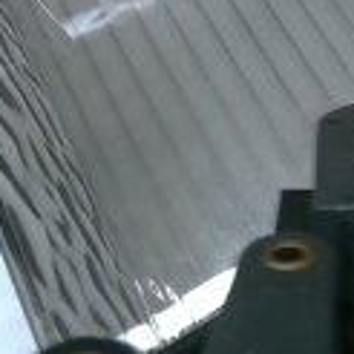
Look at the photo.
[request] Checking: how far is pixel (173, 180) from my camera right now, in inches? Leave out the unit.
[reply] 8.0
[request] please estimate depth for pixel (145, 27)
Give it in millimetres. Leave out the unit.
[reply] 222
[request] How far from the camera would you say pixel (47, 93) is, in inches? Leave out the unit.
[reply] 8.7
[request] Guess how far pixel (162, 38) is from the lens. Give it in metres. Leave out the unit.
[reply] 0.219
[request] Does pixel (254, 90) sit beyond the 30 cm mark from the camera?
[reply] No
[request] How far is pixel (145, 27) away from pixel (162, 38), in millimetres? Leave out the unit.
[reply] 8
